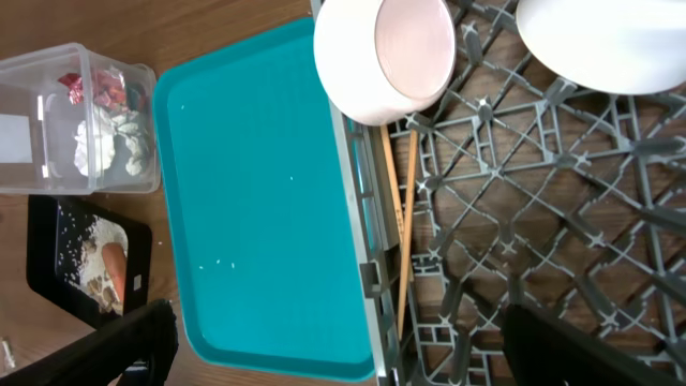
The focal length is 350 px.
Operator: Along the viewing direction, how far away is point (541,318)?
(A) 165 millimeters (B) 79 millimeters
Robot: B
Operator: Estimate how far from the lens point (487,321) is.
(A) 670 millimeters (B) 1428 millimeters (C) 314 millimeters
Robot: C
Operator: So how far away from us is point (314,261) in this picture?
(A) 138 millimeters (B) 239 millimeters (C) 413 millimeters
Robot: C
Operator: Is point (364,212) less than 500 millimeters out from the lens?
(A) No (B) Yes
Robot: B
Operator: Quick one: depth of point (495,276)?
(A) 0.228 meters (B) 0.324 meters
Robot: B
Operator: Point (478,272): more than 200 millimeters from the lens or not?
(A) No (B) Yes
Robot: B
